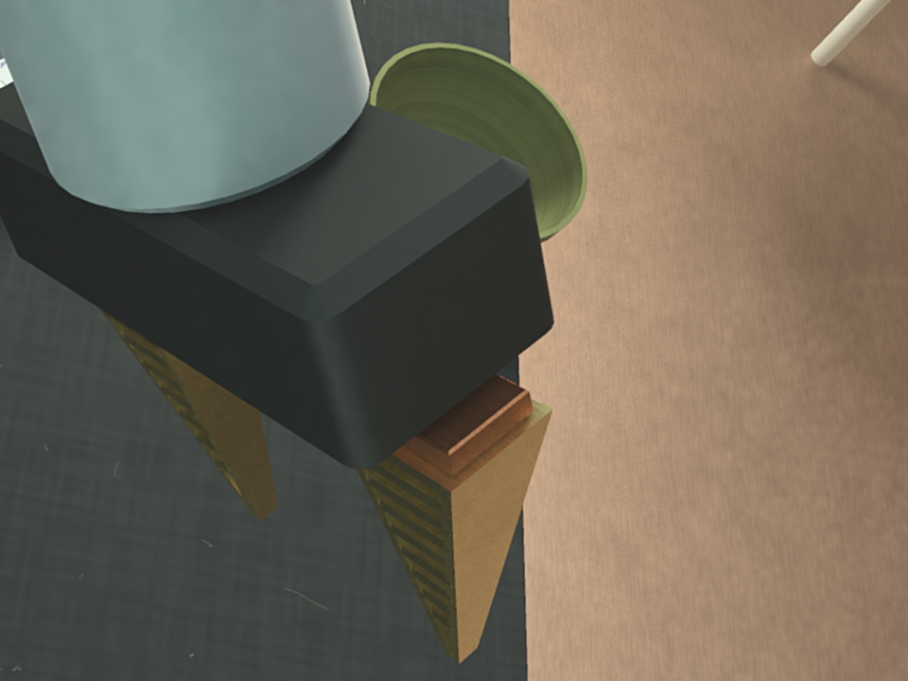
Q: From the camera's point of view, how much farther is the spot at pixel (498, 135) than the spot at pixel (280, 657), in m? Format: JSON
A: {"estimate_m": 0.197}
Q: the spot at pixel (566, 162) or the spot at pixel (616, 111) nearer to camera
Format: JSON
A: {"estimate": "spot at pixel (566, 162)"}
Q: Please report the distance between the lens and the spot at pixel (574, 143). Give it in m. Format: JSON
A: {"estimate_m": 0.799}
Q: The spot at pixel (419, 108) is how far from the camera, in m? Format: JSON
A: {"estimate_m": 0.808}
